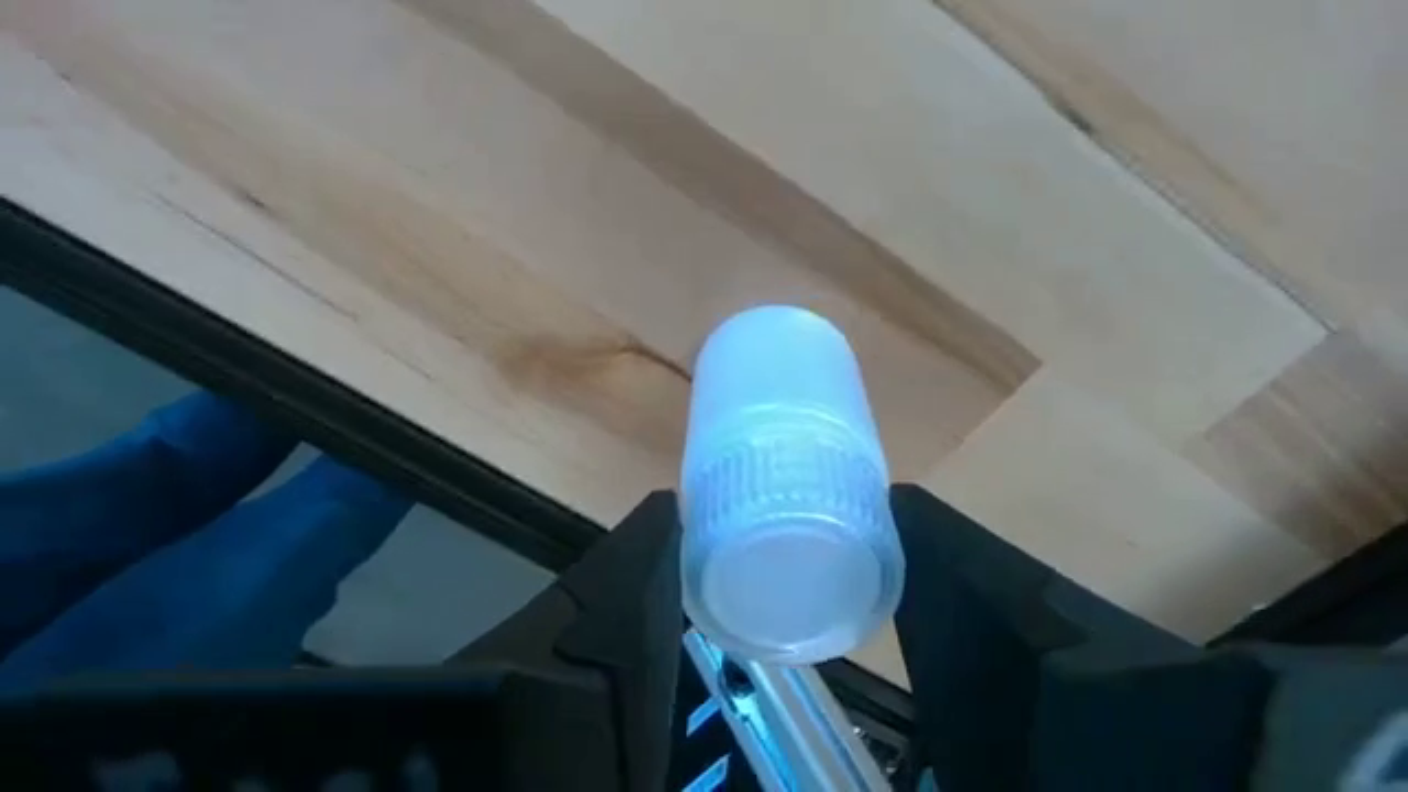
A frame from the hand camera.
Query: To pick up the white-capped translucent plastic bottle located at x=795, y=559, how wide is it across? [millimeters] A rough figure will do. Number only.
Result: 28
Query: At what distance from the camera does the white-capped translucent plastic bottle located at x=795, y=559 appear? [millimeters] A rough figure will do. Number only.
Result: 89
